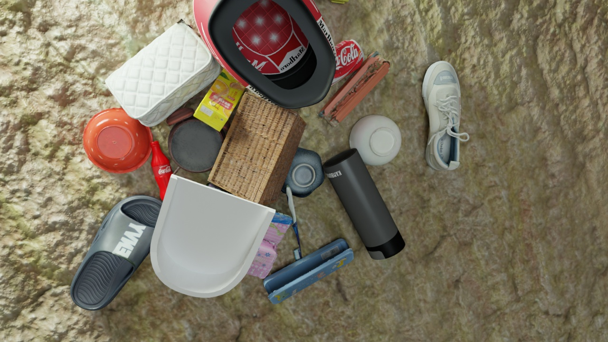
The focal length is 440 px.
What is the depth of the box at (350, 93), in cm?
92.1
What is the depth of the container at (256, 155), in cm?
84.9
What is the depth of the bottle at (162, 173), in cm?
86.9
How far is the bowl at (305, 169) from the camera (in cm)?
91.9
